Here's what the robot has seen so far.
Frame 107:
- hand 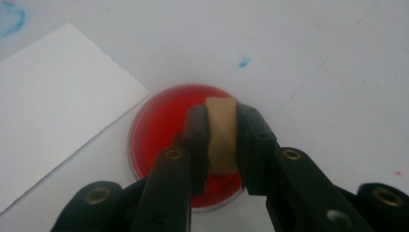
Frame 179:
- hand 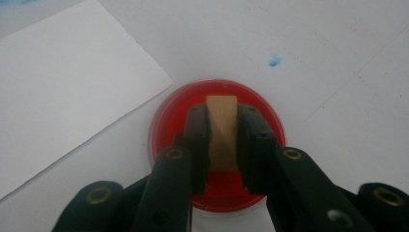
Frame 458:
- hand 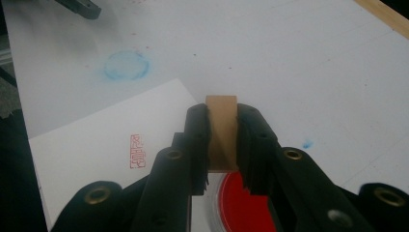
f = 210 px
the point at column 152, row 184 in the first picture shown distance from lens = 5.9 centimetres
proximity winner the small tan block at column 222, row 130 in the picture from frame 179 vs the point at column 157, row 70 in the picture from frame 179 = the small tan block at column 222, row 130 in the picture from frame 179
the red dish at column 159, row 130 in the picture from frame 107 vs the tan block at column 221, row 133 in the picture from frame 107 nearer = the tan block
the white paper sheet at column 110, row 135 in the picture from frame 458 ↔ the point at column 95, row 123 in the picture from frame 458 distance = 2.1 centimetres
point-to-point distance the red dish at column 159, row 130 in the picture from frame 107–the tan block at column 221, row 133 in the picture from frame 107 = 4.8 centimetres
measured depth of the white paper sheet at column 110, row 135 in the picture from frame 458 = 19.1 centimetres
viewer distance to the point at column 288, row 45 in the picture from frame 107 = 18.1 centimetres
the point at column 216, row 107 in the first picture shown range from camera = 9.9 centimetres
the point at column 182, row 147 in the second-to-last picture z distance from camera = 7.7 centimetres
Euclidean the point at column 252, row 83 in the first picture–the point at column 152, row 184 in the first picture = 12.4 centimetres
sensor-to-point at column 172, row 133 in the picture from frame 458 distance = 19.8 centimetres
